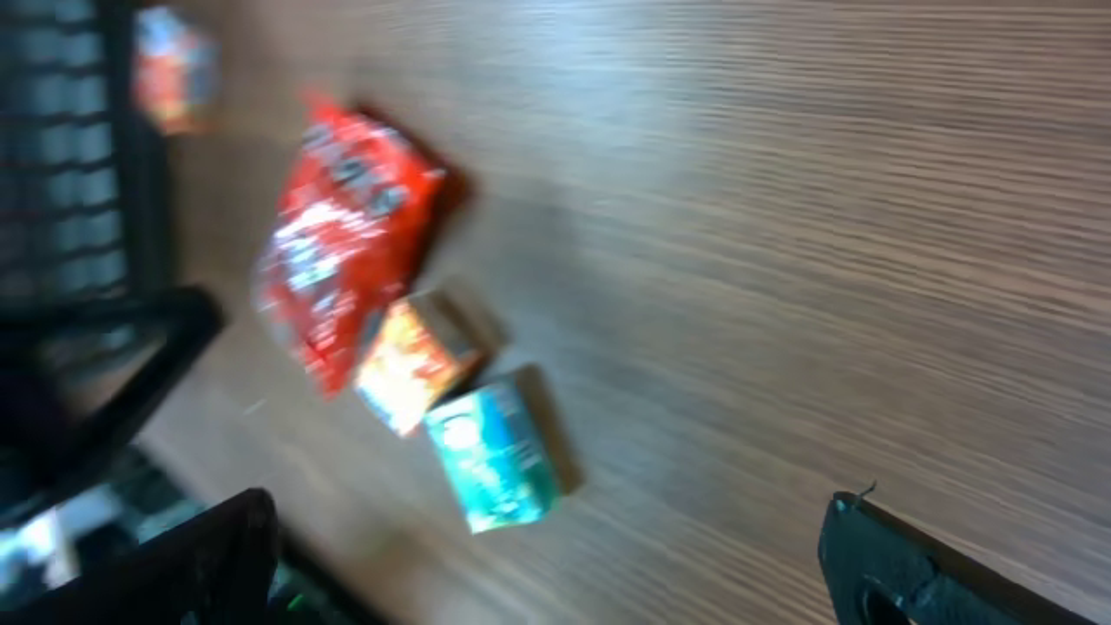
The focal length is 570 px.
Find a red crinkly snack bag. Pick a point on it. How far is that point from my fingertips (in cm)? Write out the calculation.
Where the fingertips would meet: at (548, 518), depth ≈ 9.5 cm
Red crinkly snack bag: at (341, 257), depth ≈ 31.3 cm
Ahead = object depth - fingertip depth = 31.3 - 9.5 = 21.8 cm
Right of the fingertips ≈ -11.6 cm
Down from the fingertips ≈ -6.5 cm
Total distance = √(ahead² + right² + down²) = √(21.8² + (-11.6)² + (-6.5)²) = 25.5 cm
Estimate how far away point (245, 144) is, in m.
0.409
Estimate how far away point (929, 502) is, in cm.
20.3
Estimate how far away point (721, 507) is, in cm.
25.2
